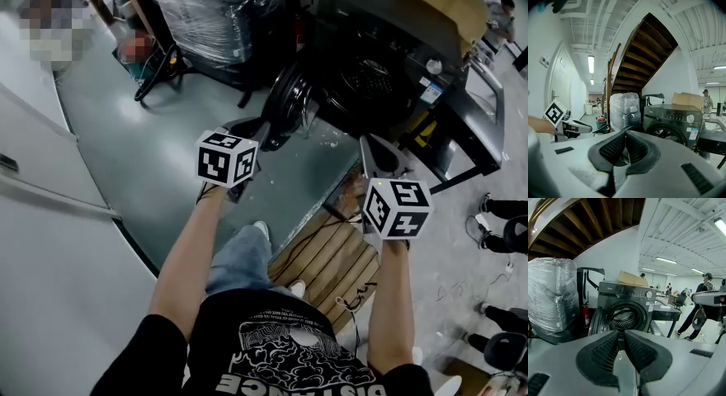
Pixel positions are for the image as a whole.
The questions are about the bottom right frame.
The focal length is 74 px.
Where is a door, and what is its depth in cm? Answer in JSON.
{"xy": [595, 322], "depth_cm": 32.2}
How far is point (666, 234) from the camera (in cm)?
175.2
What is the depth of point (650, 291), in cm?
71.2
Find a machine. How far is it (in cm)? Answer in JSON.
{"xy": [626, 301], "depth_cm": 69.0}
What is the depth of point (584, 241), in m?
1.48
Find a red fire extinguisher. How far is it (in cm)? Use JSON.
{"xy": [585, 313], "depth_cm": 104.4}
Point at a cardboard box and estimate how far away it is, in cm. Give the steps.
Pixel: (633, 278)
Edge pixels: (618, 276), (648, 286)
Apparent size = √((648 - 618)² + (286 - 276)²) = 32 px
Physical size ≈ 57.8 cm
Distance from the camera = focal length · physical size / apparent size = 74 · 57.8 / 32 = 133.7 cm
